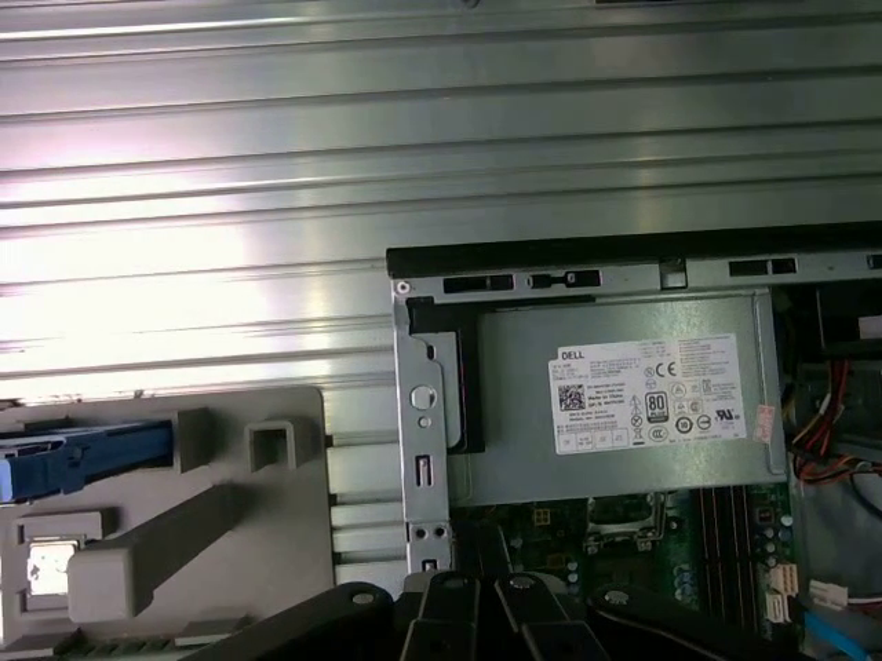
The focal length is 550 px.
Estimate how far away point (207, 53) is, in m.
0.39
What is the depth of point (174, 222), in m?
0.38
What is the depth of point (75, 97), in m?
0.38
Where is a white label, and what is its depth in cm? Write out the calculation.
Position in the image: (648, 393)
Opposite edges: (551, 402), (741, 385)
Apparent size = √((741 - 551)² + (402 - 385)²) = 191 px
Actual size ≈ 7.8 cm
Distance = focal length × actual size / apparent size = 550 × 7.8 / 191 = 22.5 cm
